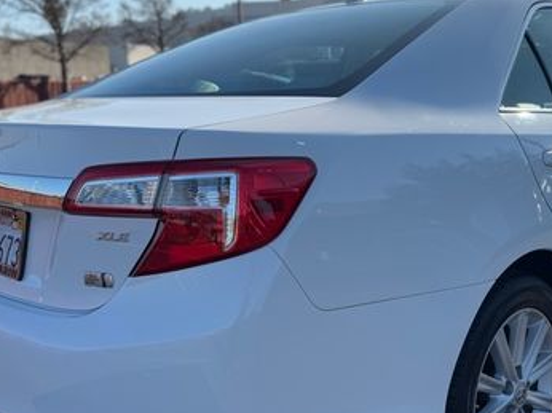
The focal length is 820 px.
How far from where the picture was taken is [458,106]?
244 centimetres

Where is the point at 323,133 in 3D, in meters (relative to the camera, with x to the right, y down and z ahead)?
(0.12, -0.18, 2.05)

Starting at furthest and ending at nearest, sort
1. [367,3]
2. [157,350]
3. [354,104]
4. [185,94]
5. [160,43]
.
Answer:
1. [160,43]
2. [367,3]
3. [185,94]
4. [354,104]
5. [157,350]

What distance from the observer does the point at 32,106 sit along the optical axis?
9.44ft

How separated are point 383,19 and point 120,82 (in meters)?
1.03

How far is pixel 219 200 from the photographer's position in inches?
75.6

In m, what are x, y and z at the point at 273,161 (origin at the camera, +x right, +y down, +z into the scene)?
(0.00, -0.10, 1.95)

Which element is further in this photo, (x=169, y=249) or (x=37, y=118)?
(x=37, y=118)

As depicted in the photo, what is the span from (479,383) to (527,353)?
0.95 ft

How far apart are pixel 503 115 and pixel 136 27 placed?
51.3m

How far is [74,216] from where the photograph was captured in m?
2.09

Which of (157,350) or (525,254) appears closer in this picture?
(157,350)

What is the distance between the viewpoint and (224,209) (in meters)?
1.91

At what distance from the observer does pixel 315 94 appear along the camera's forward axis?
92.5 inches

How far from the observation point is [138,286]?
1983 millimetres

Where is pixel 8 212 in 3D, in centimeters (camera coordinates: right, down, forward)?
(-73, 2, 232)

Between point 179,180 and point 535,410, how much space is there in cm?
162

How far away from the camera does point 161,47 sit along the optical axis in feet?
164

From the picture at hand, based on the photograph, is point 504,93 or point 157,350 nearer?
point 157,350

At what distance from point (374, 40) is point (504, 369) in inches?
45.9

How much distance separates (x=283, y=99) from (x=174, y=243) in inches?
24.4

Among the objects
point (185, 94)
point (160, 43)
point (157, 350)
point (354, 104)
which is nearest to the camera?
point (157, 350)

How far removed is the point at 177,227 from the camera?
1.94 metres
